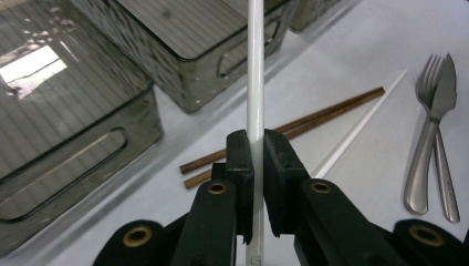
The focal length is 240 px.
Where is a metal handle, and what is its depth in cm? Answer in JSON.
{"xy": [447, 191], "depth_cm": 23.3}
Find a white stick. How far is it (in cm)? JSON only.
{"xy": [327, 163], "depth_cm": 23.4}
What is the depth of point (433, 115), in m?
0.267
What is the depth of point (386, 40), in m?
0.329
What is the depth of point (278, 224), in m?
0.077
